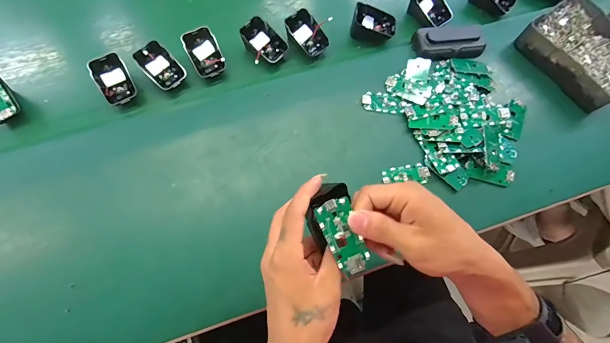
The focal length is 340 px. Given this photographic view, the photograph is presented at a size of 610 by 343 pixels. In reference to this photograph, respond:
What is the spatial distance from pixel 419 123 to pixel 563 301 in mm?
1046

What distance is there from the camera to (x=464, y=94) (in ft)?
1.591

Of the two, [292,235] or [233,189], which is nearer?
[292,235]

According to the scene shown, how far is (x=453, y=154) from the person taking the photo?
46.2 cm

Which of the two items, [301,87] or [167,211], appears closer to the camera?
[167,211]

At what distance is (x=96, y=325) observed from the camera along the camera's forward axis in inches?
15.25

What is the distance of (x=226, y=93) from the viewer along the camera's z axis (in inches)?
20.09

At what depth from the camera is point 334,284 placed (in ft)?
0.939

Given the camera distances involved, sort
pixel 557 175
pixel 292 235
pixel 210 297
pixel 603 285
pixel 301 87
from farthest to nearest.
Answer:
pixel 603 285 → pixel 557 175 → pixel 301 87 → pixel 210 297 → pixel 292 235

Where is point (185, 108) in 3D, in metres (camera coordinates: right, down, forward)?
(-0.178, -0.094, 0.501)

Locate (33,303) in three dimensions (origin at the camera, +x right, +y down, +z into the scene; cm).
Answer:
(-31.6, 15.3, 39.1)

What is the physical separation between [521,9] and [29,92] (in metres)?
0.817

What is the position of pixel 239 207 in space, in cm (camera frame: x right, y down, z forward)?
(-8.5, 4.7, 43.4)

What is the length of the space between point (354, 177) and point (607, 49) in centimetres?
44.6

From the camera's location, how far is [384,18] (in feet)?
1.753

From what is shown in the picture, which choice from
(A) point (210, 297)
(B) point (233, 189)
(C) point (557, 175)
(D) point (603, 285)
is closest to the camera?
(A) point (210, 297)

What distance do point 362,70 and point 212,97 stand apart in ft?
0.762

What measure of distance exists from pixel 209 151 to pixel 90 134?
0.170 m

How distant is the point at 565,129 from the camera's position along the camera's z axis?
0.536 m

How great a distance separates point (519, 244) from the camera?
3.283 feet

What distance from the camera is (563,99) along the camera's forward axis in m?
0.518

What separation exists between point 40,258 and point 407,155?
19.12 inches

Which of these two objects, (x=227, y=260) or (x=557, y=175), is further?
(x=557, y=175)
